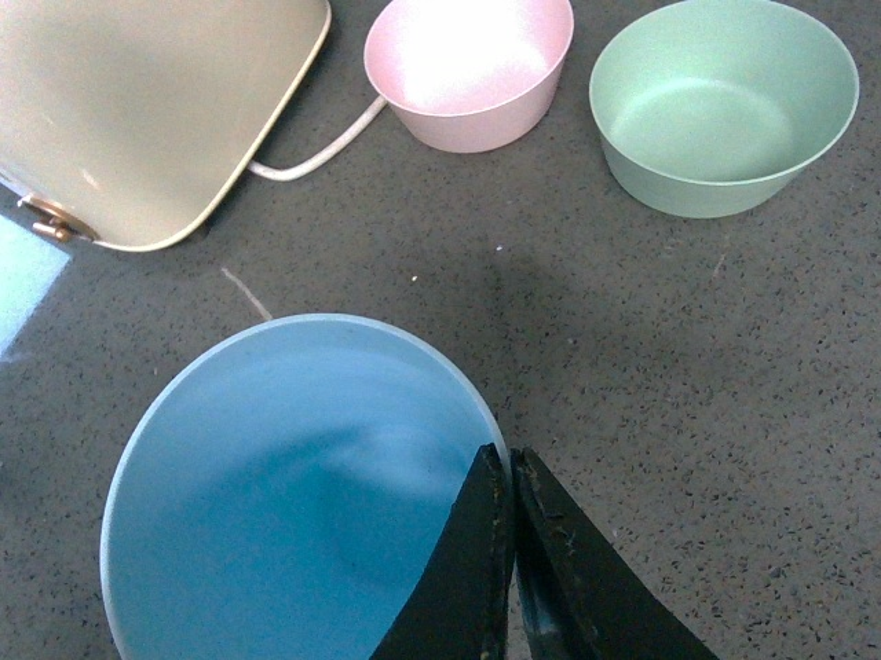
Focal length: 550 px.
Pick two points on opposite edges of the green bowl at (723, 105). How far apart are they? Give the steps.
Real span: about 11.6 cm
Edges: (601, 143), (852, 59)
Span in the image = sqrt((852 - 601)^2 + (143 - 59)^2) = 265 px
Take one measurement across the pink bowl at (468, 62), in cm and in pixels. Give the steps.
Real span: about 10.4 cm
Edges: (368, 77), (559, 77)
Span in the image = 559 - 368 = 191 px
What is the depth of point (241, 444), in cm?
13.5
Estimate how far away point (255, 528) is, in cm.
13.9
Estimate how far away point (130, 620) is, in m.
0.10
